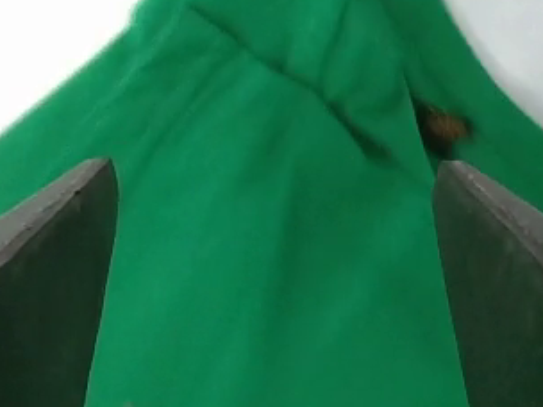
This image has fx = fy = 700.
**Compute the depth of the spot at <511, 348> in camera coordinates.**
11 cm

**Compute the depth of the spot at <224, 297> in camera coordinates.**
26 cm

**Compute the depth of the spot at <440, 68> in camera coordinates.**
27 cm

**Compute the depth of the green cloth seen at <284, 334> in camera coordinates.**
26 cm

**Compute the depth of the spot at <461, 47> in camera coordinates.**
27 cm

